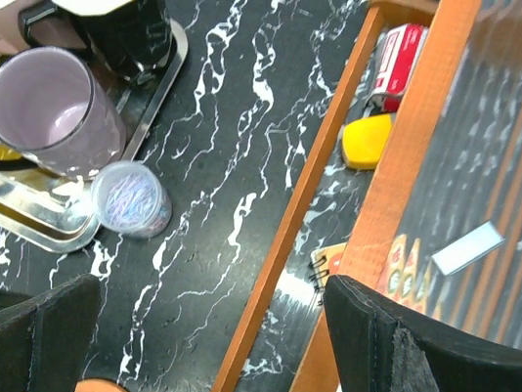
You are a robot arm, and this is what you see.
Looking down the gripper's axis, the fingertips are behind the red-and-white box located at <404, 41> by 257 millimetres.
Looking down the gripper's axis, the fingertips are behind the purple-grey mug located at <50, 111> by 244 millimetres.
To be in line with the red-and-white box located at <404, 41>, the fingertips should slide 161 millimetres to the right.
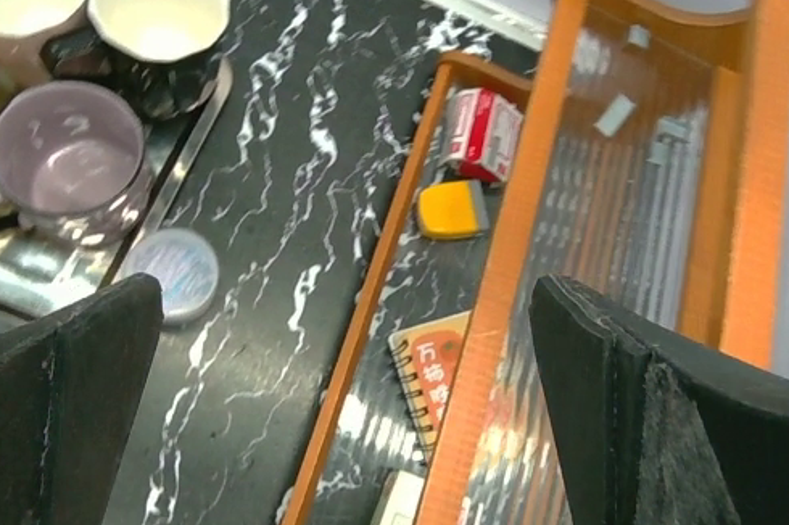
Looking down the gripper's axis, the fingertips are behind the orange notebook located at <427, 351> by 138 millimetres.
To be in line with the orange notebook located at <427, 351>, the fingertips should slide 46 millimetres to the right.
